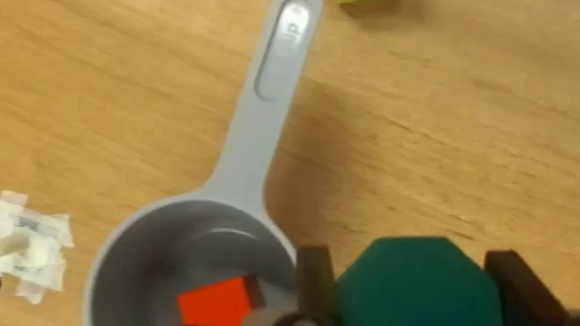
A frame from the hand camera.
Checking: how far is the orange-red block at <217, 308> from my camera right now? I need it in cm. 27.3 centimetres
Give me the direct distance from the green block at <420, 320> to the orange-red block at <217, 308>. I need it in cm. 13.6 centimetres
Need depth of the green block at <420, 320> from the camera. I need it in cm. 15.2 centimetres
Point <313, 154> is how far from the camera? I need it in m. 0.314 metres
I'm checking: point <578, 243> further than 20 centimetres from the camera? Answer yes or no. Yes
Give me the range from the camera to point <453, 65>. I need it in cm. 31.1 centimetres
